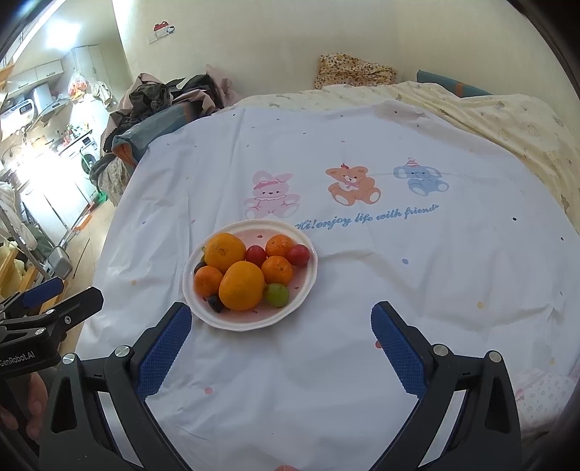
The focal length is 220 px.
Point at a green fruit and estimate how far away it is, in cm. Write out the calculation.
Position in the image: (276, 295)
Opposite edges: (264, 292), (289, 298)
Size in the image = √((289 - 264)² + (298 - 292)²) = 26 px
True size ≈ 3.2 cm
Distance = focal length · true size / size in the image = 220 · 3.2 / 26 = 27.1 cm
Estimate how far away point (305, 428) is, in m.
0.161
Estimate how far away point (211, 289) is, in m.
0.287
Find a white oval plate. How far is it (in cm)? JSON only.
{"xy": [254, 231], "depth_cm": 38.1}
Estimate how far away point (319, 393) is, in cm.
19.1
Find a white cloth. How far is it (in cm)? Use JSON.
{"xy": [464, 301], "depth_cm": 21.6}
